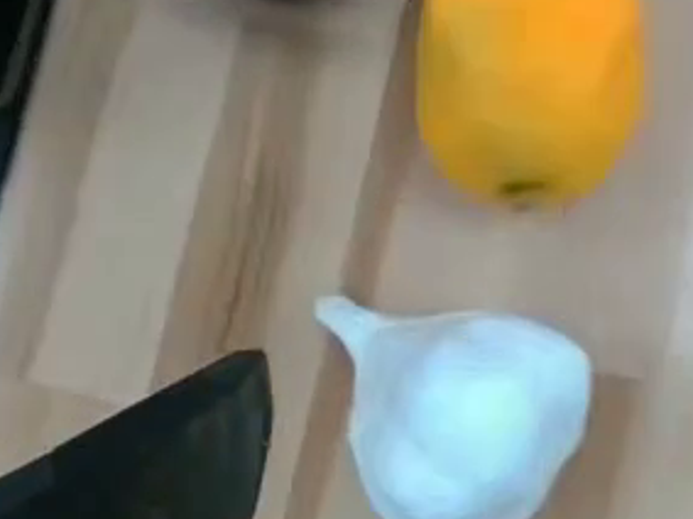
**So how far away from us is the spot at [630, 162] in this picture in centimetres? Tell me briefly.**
About 20.1 cm.

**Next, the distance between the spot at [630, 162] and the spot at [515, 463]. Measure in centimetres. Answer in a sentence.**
It comes to 9.1 cm.

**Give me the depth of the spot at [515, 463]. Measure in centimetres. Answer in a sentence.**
It's 15.2 cm away.

